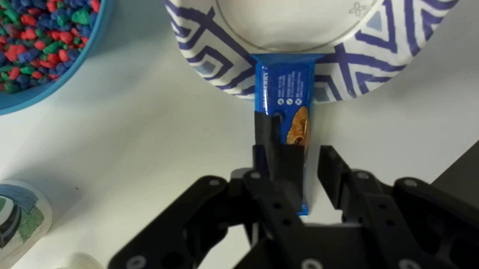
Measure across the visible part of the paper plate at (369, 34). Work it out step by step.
True size ≈ 13.7 cm
Opposite edges: (180, 51), (419, 51)
Size in pixels = 419 - 180 = 239 px
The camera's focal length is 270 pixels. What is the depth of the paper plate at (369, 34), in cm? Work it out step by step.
Distance = focal length · true size / size in pixels = 270 · 13.7 / 239 = 15.5 cm
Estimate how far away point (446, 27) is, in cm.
20.0
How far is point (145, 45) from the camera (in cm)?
20.7
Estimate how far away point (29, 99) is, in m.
0.15
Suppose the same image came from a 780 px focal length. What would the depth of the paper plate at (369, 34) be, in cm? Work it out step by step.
Distance = focal length · true size / size in pixels = 780 · 13.7 / 239 = 44.7 cm
